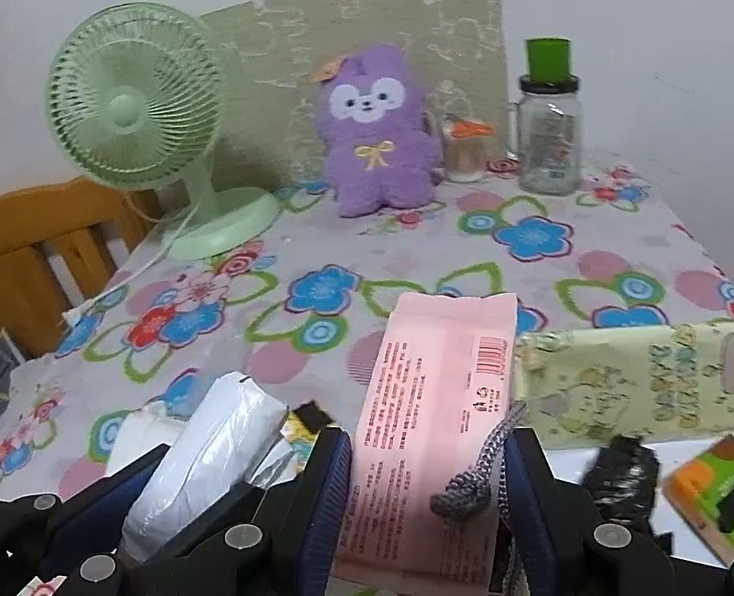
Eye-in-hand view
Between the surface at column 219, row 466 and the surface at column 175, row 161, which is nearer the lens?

the surface at column 219, row 466

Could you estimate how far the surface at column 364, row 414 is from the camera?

5.2 inches

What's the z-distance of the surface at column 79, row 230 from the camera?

29.7 inches

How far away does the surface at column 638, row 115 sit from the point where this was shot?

24.3 inches

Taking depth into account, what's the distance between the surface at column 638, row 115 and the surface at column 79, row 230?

36.4 inches

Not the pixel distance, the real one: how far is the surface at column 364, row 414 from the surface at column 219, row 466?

1.7 inches

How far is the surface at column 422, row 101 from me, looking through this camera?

23.1 inches

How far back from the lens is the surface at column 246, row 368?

16.1 inches

